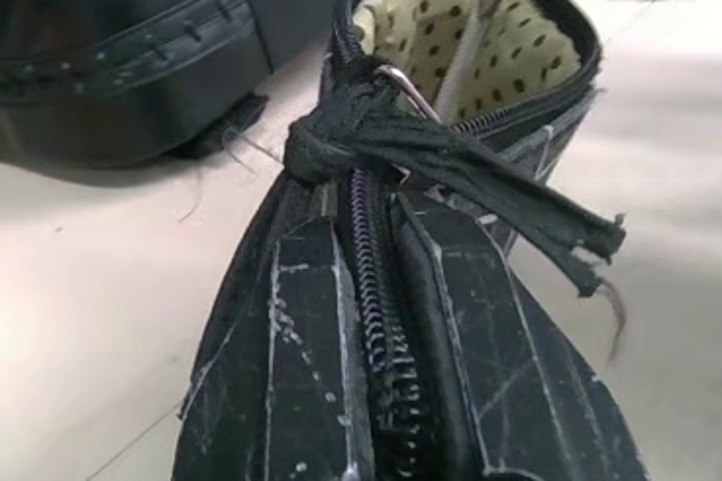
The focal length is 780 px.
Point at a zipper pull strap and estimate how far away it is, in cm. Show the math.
Location: (358, 126)
Opposite edges: (312, 111), (623, 233)
Size in the image = √((623 - 312)² + (233 - 111)²) = 334 px
Real size ≈ 4.8 cm
Distance = focal length × real size / size in the image = 780 × 4.8 / 334 = 11.2 cm
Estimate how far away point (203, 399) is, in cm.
6.7
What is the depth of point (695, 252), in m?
0.28
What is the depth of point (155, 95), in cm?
37.3
